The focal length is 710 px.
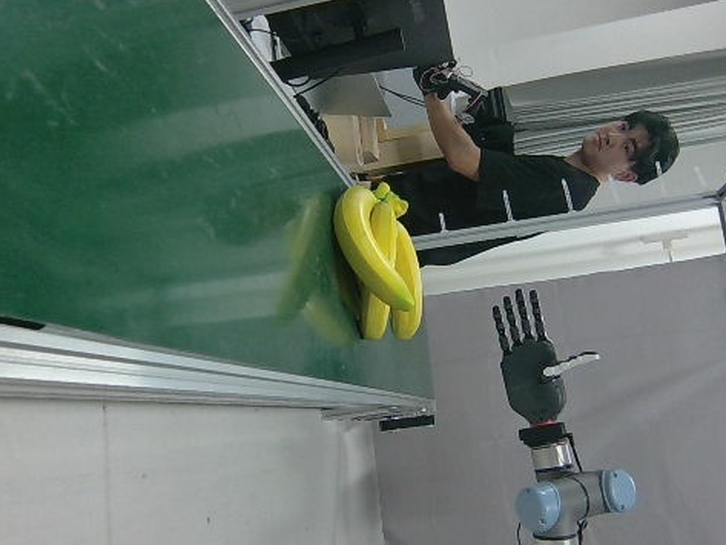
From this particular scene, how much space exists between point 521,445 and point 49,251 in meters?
1.570

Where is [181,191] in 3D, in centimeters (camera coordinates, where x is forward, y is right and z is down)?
(39.2, -10.0, -4.5)

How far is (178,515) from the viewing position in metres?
0.764

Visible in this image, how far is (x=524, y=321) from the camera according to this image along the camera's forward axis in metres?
1.452

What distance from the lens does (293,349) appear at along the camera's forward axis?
22.69 inches

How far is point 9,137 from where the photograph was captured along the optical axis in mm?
251

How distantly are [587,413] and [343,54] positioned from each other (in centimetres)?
99.4

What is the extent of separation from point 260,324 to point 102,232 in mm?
205

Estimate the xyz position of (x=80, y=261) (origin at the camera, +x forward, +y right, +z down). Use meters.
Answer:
(0.286, -0.114, -0.004)

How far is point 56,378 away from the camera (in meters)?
0.263

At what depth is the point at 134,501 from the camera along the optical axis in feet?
2.241

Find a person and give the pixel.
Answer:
(519, 180)

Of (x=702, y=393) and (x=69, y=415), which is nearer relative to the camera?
(x=69, y=415)

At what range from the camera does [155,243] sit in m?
0.352

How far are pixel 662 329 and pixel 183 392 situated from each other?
4.992 ft

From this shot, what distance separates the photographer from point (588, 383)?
168.6 cm

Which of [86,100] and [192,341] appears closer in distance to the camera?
[86,100]

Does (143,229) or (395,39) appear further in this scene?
(395,39)
